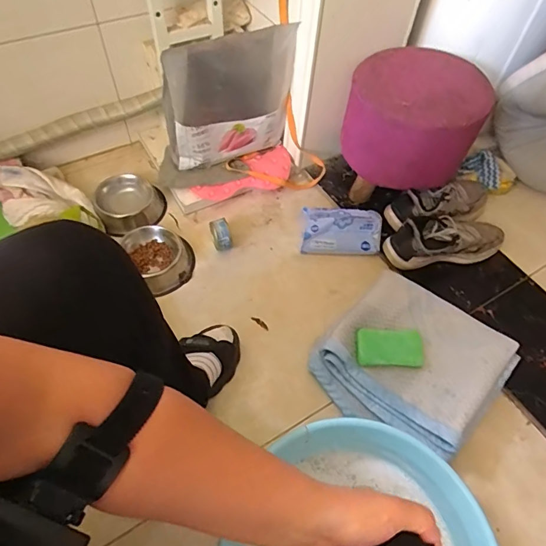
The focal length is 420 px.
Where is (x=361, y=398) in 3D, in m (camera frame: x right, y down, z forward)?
(0.157, 0.221, 0.738)

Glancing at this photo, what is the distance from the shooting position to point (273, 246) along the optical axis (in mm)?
948

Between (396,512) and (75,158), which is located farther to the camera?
(75,158)

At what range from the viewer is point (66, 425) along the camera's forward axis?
0.790 feet

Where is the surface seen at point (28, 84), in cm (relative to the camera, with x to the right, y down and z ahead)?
(-56.8, -43.8, 96.8)

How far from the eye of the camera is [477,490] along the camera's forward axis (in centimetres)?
69.7

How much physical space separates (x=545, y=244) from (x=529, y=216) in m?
0.087

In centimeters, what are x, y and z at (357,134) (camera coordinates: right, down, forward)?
(17.6, -29.0, 87.8)

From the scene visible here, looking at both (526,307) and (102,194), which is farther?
(102,194)

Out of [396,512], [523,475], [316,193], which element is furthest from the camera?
[316,193]

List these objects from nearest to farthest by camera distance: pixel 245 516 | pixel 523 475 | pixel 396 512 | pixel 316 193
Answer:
1. pixel 245 516
2. pixel 396 512
3. pixel 523 475
4. pixel 316 193

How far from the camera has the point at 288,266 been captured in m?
0.917

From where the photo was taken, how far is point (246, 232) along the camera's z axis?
0.974 metres

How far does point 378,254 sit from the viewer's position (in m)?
0.931

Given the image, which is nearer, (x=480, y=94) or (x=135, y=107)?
(x=480, y=94)

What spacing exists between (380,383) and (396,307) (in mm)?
151

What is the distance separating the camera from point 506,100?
0.982 metres

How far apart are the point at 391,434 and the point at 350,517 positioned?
32.6 cm

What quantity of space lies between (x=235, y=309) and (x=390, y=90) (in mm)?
521

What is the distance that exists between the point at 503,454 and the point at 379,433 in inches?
11.56

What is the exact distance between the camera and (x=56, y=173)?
1.060 metres

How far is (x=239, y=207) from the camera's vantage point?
3.313 feet

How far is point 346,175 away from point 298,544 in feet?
3.005
